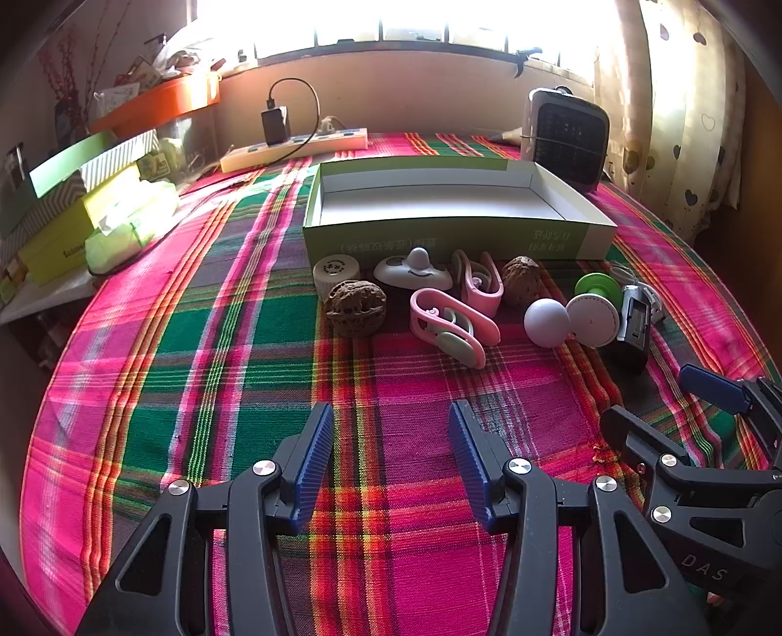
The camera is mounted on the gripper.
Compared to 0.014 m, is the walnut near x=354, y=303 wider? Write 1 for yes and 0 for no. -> 1
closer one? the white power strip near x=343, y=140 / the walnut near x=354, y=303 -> the walnut
